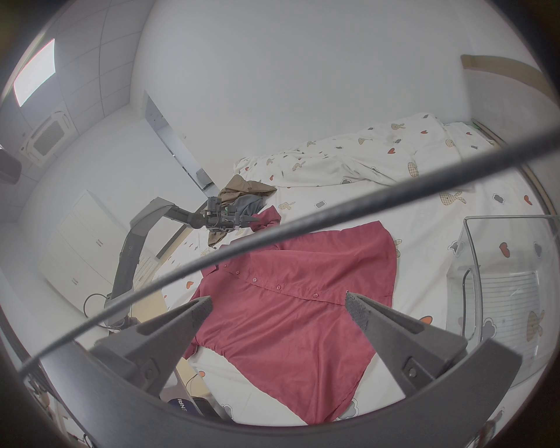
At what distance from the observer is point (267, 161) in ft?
3.83

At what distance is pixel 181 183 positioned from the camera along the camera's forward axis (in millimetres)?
2948

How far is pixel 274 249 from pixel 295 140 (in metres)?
1.01

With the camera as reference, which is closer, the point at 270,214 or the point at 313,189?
the point at 270,214

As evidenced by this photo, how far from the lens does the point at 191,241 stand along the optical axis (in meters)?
1.02

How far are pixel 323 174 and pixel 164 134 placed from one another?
4078mm

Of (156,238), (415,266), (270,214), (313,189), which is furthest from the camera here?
(156,238)

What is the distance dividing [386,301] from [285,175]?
817 mm

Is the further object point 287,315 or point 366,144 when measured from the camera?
point 366,144

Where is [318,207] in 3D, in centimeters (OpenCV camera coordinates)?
(14.9, -6.5, 57.3)

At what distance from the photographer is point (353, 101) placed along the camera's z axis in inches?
28.12

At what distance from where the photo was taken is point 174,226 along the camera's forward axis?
105.30 inches

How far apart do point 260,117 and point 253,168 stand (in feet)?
1.51

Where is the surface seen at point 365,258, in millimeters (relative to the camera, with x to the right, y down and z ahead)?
(190, 77, 302)

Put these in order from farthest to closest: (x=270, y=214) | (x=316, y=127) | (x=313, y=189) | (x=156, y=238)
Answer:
(x=156, y=238) → (x=316, y=127) → (x=313, y=189) → (x=270, y=214)

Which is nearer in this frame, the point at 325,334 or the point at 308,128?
the point at 325,334

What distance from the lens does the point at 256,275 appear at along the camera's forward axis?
45.5cm

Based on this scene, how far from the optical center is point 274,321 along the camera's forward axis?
0.32 m

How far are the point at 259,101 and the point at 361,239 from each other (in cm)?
129.2

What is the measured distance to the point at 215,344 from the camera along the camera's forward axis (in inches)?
12.95

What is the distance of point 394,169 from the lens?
1.345 ft

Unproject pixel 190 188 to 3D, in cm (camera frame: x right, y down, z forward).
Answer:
(-203.3, -81.3, 310.6)

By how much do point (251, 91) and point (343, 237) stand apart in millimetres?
1345
